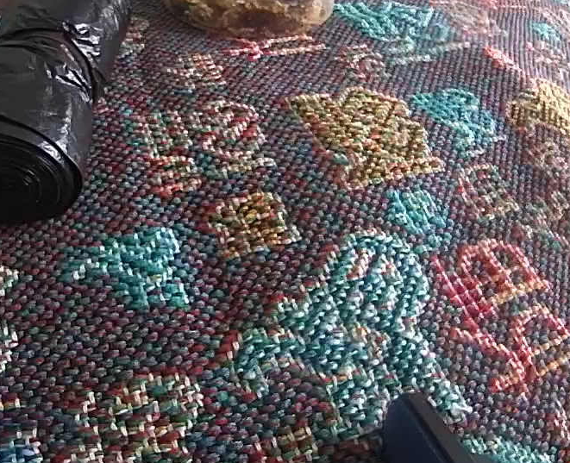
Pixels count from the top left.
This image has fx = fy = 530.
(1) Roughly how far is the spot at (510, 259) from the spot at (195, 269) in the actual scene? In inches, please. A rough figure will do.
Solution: Close to 4 in.
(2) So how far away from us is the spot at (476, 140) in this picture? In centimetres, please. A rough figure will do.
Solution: The depth is 19 cm.
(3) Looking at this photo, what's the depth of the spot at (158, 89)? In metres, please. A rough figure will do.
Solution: About 0.19 m from the camera.
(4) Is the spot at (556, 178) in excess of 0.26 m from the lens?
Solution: nope
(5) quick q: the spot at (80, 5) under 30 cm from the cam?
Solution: yep
